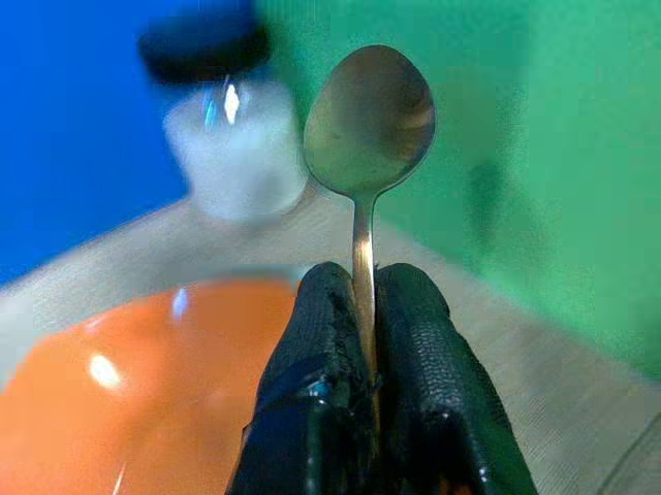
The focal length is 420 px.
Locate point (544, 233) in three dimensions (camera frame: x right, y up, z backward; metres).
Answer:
(0.116, 0.005, -0.226)

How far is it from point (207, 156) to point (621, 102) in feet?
0.862

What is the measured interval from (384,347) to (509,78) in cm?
17.0

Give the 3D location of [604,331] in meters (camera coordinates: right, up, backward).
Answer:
(0.152, -0.050, -0.232)

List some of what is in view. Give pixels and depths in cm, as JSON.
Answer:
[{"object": "metal spoon", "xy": [368, 130], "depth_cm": 12.3}]

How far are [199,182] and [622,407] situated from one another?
0.328 meters

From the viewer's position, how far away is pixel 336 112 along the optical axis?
0.127 metres

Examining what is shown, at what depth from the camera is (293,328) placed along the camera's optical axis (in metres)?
0.072

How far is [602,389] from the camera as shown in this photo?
25.1 centimetres

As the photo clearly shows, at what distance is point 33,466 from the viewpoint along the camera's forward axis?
213mm

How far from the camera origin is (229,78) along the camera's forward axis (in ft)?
0.980

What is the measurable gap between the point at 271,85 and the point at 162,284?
19.0cm

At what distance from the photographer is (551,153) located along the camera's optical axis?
197 millimetres

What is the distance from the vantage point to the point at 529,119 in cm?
19.6

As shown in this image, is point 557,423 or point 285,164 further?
point 285,164

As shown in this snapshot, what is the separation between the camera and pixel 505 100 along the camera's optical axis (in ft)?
0.658

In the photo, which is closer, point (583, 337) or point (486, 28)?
point (486, 28)

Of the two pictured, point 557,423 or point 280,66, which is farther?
point 280,66
